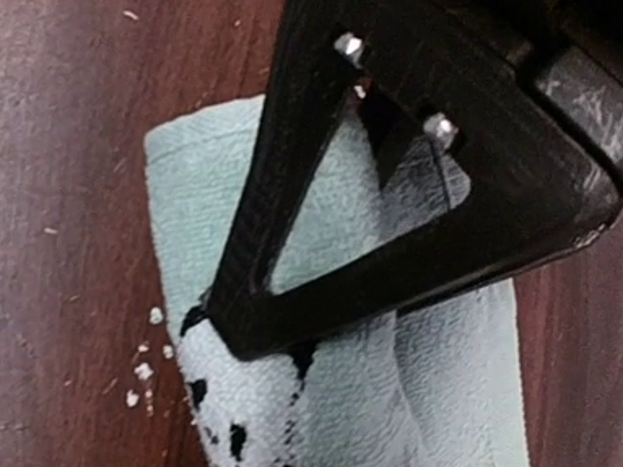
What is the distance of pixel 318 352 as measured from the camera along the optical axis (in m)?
0.107

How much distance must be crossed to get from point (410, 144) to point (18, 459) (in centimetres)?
12.8

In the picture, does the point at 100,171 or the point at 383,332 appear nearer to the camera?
the point at 383,332

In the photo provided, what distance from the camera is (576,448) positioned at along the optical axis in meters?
0.186

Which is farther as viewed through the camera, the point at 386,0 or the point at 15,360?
the point at 15,360

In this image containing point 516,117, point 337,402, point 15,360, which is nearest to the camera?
point 516,117

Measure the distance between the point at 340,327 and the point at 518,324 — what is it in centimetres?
10.5

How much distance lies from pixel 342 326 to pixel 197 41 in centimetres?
9.7

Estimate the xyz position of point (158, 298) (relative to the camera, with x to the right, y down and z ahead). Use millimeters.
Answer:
(-40, 17, 140)

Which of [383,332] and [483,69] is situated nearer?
[483,69]

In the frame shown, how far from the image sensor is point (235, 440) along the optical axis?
108mm

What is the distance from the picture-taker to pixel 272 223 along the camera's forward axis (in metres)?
0.103

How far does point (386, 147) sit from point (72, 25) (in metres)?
0.094

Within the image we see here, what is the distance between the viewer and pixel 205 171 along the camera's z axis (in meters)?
0.117

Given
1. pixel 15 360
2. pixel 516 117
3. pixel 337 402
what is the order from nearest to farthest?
1. pixel 516 117
2. pixel 337 402
3. pixel 15 360

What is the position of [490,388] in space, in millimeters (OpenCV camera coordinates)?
(55, 45, 156)

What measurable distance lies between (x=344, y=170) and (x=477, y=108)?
43 mm

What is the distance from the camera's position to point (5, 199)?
12.9 centimetres

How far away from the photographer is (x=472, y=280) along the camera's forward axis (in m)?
0.081

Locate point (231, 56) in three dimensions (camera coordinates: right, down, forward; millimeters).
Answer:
(-22, -51, 153)

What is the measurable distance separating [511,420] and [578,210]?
0.118 m

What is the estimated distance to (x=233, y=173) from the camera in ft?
0.380

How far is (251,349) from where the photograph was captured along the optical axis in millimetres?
108
